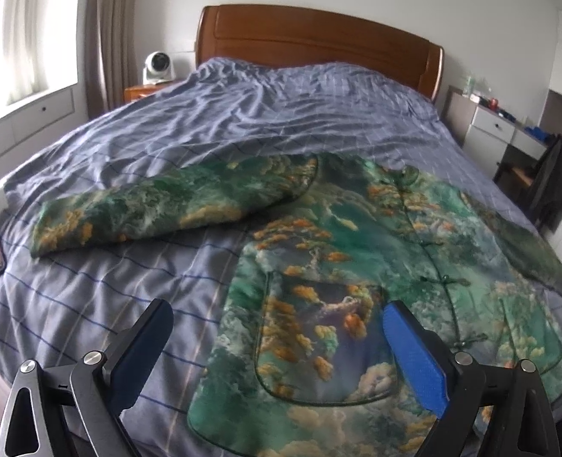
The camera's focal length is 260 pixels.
distance camera to the spot at pixel [318, 224]: 39 centimetres
direct distance the spot at pixel [276, 120]–the spot at pixel [294, 140]: 19 centimetres
the spot at pixel [330, 40] distance from lens: 149 centimetres
